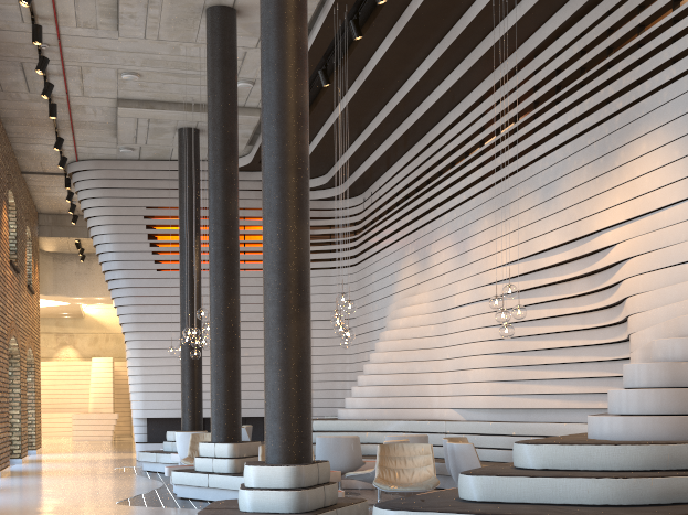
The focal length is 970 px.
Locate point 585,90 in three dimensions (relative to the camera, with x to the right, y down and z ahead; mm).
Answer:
(2479, -1682, 10284)

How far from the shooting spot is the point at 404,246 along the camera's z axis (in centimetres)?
1651

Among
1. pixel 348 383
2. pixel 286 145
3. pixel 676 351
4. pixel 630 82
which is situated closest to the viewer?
pixel 676 351

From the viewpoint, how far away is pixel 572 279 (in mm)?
10883

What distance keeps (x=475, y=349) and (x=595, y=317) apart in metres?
2.70

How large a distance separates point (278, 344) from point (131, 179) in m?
13.6

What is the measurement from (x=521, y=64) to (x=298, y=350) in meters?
6.04

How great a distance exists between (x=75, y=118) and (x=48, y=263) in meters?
15.4

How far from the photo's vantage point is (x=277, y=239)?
764 cm

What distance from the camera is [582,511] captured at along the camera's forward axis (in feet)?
17.5

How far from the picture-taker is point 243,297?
20.2 metres

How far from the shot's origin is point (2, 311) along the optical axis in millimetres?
16957

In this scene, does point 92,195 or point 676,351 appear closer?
point 676,351

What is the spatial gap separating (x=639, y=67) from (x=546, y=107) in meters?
2.17

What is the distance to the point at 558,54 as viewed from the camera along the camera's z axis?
11.3m

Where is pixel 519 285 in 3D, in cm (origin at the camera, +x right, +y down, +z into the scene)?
(214, 34, 1187)

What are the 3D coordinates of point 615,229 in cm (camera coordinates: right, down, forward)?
(264, -26, 955)

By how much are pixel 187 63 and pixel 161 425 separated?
28.7 ft

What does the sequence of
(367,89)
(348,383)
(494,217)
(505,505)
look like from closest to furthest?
(505,505) < (494,217) < (367,89) < (348,383)

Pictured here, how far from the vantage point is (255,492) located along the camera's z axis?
719 centimetres

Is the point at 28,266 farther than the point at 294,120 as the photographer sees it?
Yes

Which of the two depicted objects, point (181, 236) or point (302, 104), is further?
point (181, 236)

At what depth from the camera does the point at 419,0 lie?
11.8 meters
